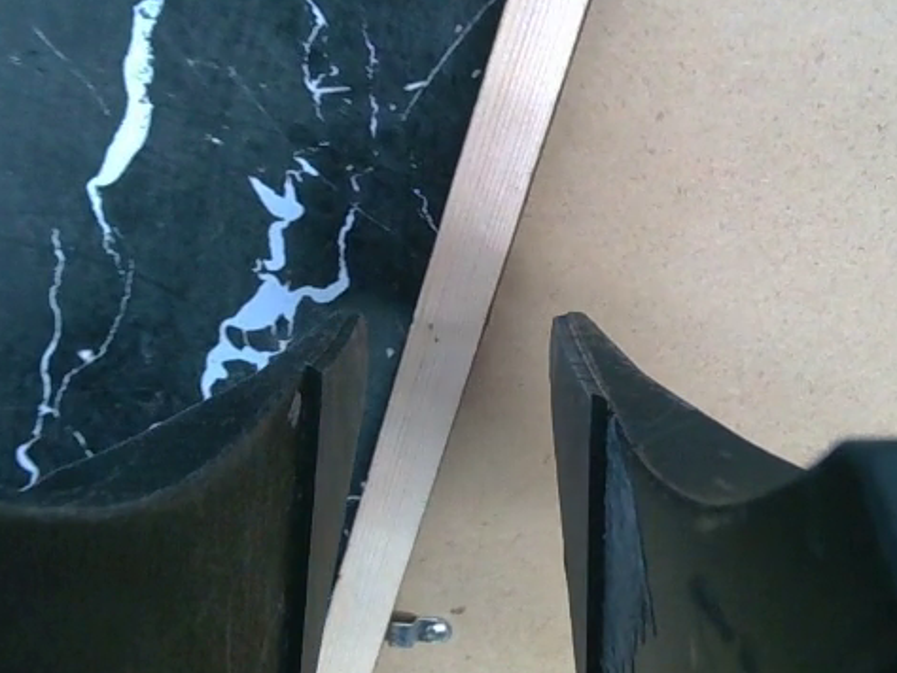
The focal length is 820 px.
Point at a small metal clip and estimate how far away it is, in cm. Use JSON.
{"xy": [413, 630], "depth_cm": 20.7}
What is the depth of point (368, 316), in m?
0.194
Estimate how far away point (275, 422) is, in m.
0.091
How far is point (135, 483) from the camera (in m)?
0.072
